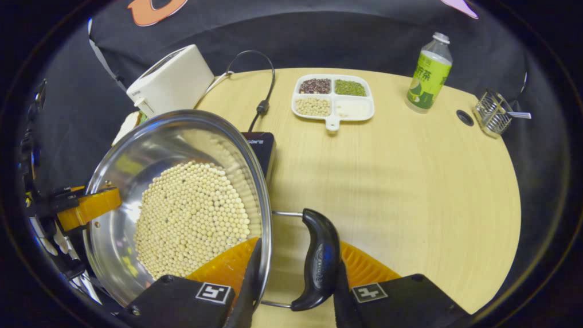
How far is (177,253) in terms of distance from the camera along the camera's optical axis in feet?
0.49

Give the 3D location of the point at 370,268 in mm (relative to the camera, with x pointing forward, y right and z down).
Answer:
(83, 45, 64)

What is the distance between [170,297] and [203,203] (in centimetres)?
14.4

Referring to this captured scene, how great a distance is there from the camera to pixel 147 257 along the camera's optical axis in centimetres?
14.9

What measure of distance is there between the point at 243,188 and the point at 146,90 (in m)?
0.31

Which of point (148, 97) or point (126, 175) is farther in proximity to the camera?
point (148, 97)

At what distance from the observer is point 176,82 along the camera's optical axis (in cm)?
31.8

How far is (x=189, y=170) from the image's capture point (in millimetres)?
203

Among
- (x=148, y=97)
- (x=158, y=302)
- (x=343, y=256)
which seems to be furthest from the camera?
(x=148, y=97)

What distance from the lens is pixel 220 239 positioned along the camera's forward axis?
0.524 ft

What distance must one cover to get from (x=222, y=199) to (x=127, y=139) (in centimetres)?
16.3

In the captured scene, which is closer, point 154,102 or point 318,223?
point 318,223

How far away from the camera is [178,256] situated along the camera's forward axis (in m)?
0.15

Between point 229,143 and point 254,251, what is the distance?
0.11 meters

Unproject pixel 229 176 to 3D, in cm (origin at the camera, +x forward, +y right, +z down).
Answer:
(19.3, -6.6, 1.4)

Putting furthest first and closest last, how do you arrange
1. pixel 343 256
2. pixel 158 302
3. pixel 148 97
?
pixel 148 97, pixel 343 256, pixel 158 302

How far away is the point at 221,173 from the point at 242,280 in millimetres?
144

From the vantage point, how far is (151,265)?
142 millimetres

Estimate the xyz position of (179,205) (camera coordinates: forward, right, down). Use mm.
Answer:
(183, -127, 50)

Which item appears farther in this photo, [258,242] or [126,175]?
[126,175]

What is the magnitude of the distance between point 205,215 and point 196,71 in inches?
15.85

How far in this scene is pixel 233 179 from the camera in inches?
7.49

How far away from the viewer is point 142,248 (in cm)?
15.6
